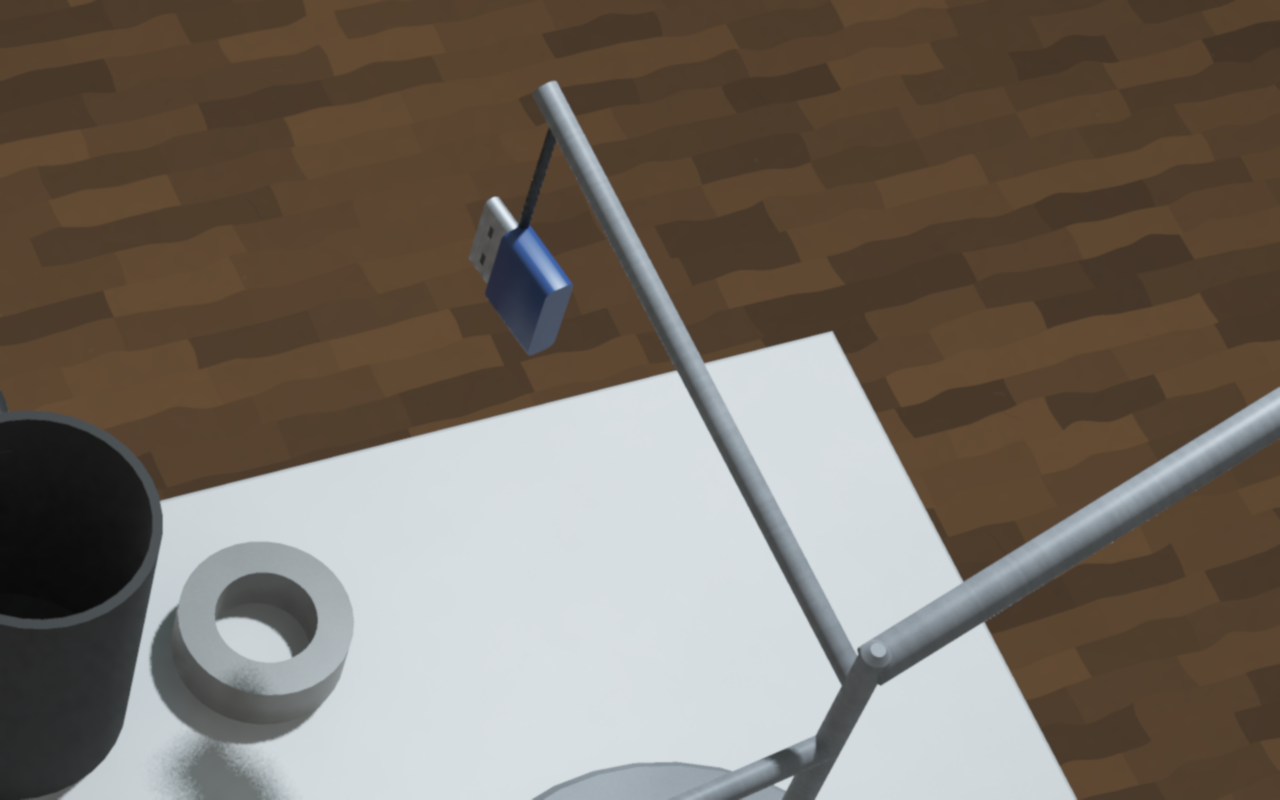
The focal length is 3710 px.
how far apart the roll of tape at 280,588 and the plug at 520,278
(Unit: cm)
18.6cm
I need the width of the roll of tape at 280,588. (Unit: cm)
5.4cm
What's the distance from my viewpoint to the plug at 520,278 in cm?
101.8cm
